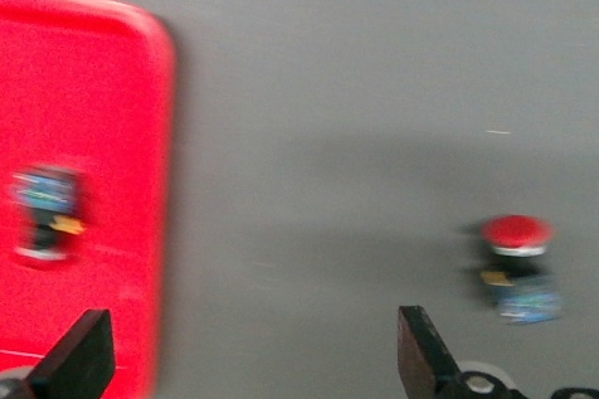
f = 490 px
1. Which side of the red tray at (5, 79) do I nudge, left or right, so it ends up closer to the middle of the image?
left
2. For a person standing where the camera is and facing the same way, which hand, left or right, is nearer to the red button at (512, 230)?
right
